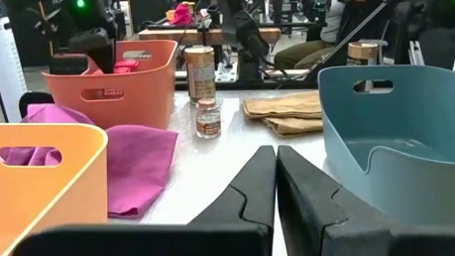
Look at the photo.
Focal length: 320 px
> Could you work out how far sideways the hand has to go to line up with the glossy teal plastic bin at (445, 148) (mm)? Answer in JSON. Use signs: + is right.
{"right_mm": 258}
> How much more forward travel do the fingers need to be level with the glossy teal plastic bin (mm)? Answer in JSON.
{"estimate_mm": 294}
